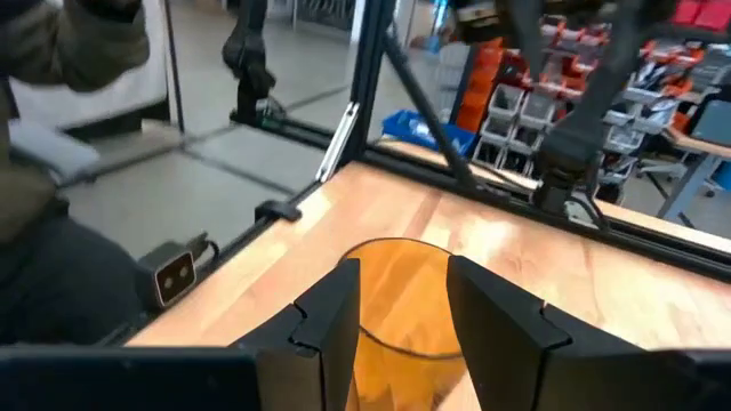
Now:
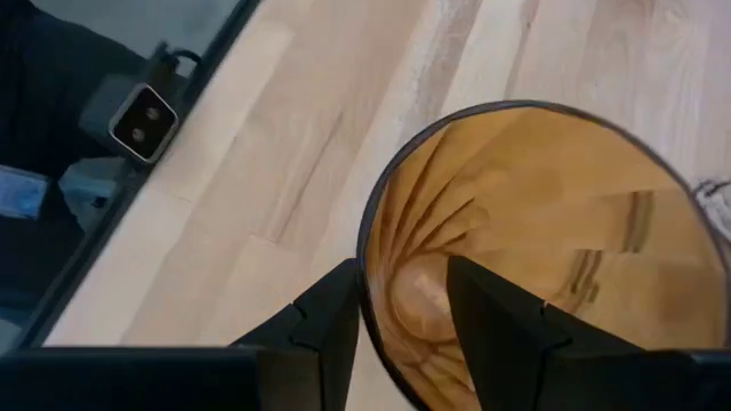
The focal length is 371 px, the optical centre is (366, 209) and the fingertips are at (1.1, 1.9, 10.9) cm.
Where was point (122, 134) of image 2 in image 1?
[160, 278]
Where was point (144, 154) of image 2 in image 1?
[164, 298]
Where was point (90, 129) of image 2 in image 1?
[142, 269]
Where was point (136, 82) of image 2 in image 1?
[184, 249]
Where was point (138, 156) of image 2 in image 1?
[160, 299]
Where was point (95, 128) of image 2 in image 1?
[146, 268]
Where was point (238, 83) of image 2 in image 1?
[243, 270]
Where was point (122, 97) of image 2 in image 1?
[172, 254]
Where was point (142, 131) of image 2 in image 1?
[171, 281]
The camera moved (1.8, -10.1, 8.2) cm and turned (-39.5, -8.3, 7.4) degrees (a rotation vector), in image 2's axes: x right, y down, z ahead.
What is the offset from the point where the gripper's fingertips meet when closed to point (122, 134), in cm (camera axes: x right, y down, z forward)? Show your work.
Same point in image 1: (160, 278)
Lens distortion: small
Without the rotation = (160, 278) rotated by (39.5, 8.3, -7.4) degrees = (205, 34)
Shift in y = 34 - 134 = -100 px
Pixels from centre = 34 - 209 = -175 px
Depth = (focal length × move down - pixels from centre × move ahead) / shift = (371 × (-10.1) - (-175) × 8.2) / (-100) = (-3747.1 - (-1435)) / (-100) = -2312.1 / (-100) = 23.1 cm
Right of the camera ≈ -15.3 cm
Down from the camera ≈ -4.8 cm
From the fingertips = (right, down, depth) - fingertips = (-15.3, -4.8, 23.1) - (1.1, 1.9, 10.9) = (-16.4, -6.7, 12.2) cm
If I closed now, would that point be between the fingertips? no
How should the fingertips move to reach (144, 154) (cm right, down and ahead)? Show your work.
Same point in image 1: (164, 298)
Lens distortion: small
Without the rotation = (164, 298) rotated by (39.5, 8.3, -7.4) degrees = (217, 55)
Shift in y = 55 - 154 = -99 px
Pixels from centre = 55 - 209 = -154 px
Depth = (focal length × move down - pixels from centre × move ahead) / shift = (371 × (-10.1) - (-154) × 8.2) / (-99) = (-3747.1 - (-1262.8)) / (-99) = -2484.3 / (-99) = 25.1 cm
Right of the camera = (x - centre x) × depth / focal length = (144 - 366) × 25.1 / 371 = -15.0 cm
Down from the camera = (y - centre y) × depth / focal length = (154 - 209) × 25.1 / 371 = -3.7 cm
From the fingertips = (right, down, depth) - fingertips = (-15.0, -3.7, 25.1) - (1.1, 1.9, 10.9) = (-16.1, -5.6, 14.2) cm
If I closed now, would that point be between the fingertips? no
